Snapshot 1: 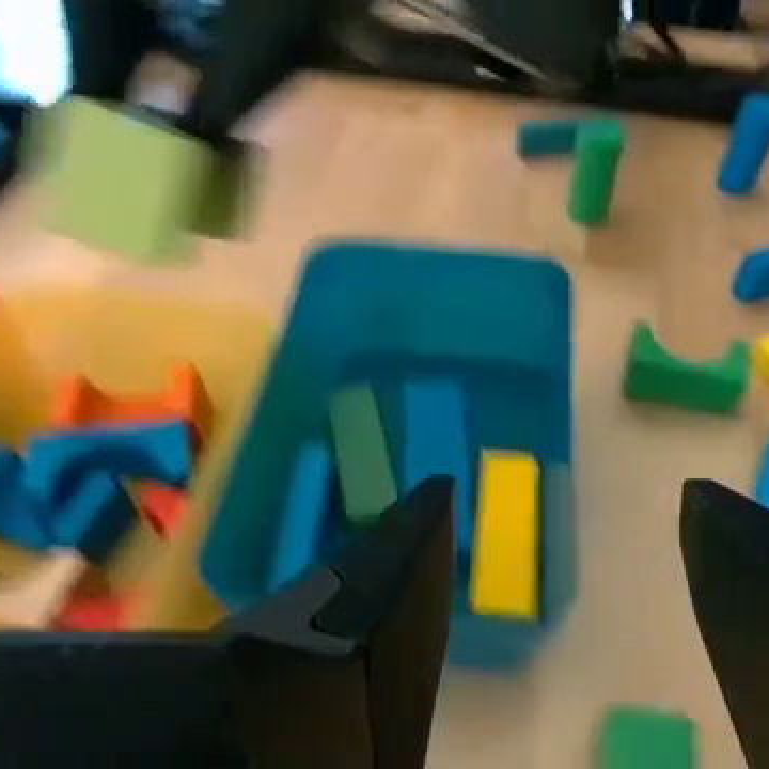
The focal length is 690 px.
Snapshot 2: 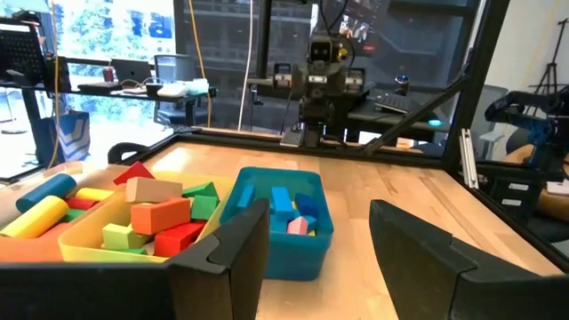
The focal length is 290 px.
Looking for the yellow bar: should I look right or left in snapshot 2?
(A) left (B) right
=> A
